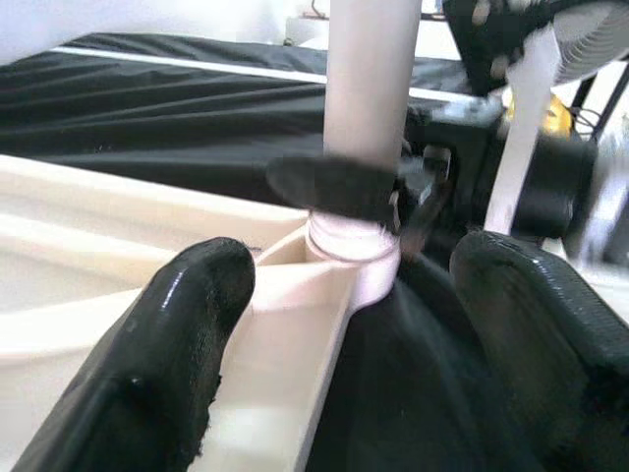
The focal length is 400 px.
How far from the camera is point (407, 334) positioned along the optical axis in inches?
8.80

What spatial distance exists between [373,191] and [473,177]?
0.039 m

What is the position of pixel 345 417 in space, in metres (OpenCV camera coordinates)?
(0.013, 0.085, 0.189)

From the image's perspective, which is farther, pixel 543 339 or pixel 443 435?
pixel 443 435

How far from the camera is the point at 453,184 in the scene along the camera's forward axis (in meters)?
0.165

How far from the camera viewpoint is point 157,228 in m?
0.292

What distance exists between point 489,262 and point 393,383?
0.462 ft

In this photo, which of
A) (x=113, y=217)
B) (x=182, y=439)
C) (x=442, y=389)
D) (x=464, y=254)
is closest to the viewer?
(x=182, y=439)

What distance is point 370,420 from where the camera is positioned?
188 mm

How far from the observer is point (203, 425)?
7.2 cm

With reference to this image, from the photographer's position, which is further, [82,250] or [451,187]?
[82,250]

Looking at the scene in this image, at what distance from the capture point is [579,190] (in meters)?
0.140

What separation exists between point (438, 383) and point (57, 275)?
0.227m

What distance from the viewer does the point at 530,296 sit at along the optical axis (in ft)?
0.225

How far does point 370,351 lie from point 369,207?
0.089 metres

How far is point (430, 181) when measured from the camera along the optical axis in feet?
0.558

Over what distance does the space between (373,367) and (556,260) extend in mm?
152

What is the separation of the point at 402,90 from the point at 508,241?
9.2cm

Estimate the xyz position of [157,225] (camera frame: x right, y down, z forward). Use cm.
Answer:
(-11.8, -0.9, 29.5)

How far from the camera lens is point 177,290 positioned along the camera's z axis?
69 mm

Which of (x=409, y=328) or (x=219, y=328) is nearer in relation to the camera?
(x=219, y=328)

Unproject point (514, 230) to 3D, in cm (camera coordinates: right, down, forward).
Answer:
(7.8, -0.3, 15.9)

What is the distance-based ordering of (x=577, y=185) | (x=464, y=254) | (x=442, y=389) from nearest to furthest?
1. (x=464, y=254)
2. (x=577, y=185)
3. (x=442, y=389)
